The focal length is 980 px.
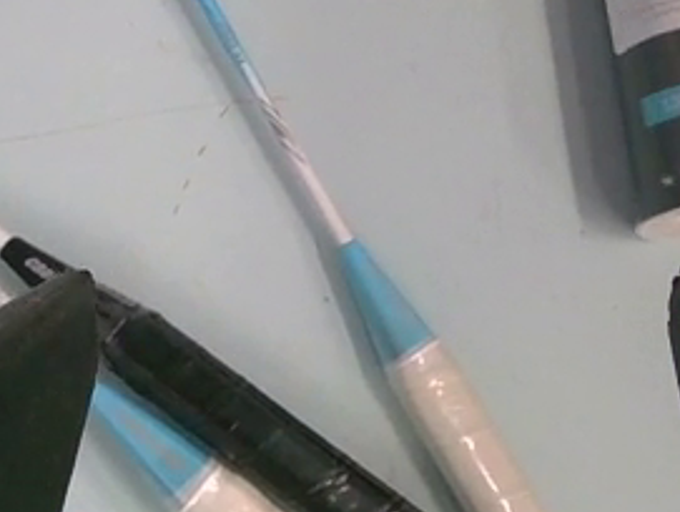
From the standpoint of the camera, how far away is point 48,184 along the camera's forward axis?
363 mm

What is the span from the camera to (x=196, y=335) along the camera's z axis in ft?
1.20

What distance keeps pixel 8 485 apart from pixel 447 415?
25.8 cm

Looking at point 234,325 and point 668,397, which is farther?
point 668,397

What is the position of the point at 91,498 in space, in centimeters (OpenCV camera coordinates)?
(-8.3, 8.1, 34.3)

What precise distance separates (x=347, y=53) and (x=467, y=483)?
7.12 inches

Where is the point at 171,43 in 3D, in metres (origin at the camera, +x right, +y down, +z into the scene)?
(-0.067, -0.085, 0.390)

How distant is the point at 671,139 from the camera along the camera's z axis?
0.39 m

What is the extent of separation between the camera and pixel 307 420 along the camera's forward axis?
1.205 feet

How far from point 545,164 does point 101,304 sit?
200 millimetres

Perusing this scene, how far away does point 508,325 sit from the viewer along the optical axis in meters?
0.40

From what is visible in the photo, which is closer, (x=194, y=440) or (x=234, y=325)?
(x=194, y=440)

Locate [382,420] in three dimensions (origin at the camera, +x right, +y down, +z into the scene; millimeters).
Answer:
(17, 61, 374)

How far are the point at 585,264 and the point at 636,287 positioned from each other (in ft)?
0.08

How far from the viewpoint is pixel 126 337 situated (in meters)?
0.34

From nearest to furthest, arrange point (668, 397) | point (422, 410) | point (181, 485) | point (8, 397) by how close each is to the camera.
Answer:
point (8, 397), point (181, 485), point (422, 410), point (668, 397)

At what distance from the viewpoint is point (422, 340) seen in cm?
36.9

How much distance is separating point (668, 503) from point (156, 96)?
26.3 centimetres

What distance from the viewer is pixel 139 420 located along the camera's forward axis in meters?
0.33

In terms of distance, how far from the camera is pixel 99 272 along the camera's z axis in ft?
1.18

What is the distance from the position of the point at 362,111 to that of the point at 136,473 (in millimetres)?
167

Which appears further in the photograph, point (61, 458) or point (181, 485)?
point (181, 485)

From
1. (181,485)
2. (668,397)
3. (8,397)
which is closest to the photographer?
(8,397)
